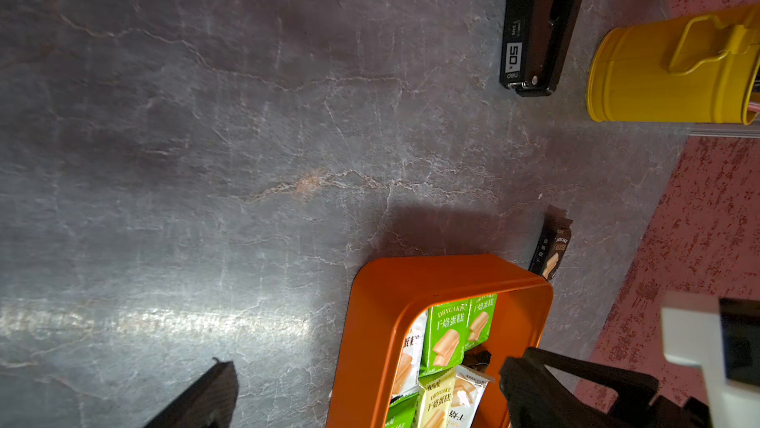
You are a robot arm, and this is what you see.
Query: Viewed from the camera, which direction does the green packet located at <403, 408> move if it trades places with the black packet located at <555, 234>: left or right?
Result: right
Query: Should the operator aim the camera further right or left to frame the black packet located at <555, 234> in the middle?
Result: right
